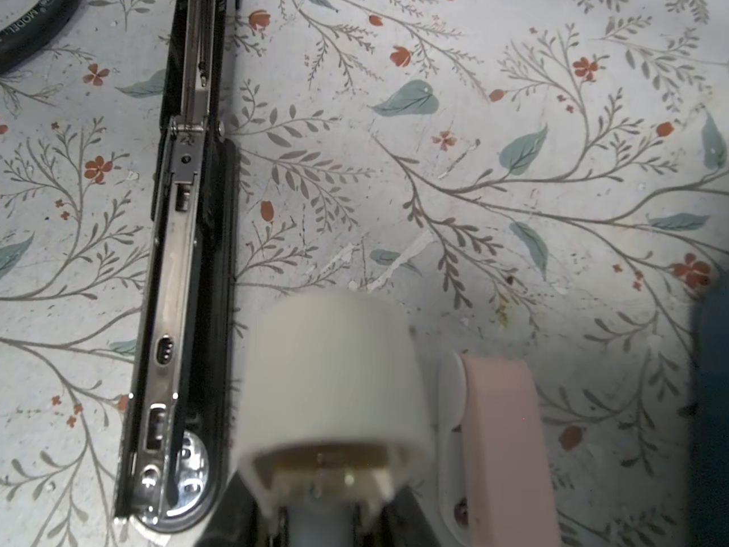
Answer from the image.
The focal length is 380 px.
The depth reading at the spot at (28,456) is 14 cm.
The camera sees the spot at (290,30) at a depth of 20 cm.
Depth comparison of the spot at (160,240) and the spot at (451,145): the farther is the spot at (451,145).
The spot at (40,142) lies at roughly 17 cm from the camera.
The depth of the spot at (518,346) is 17 cm.
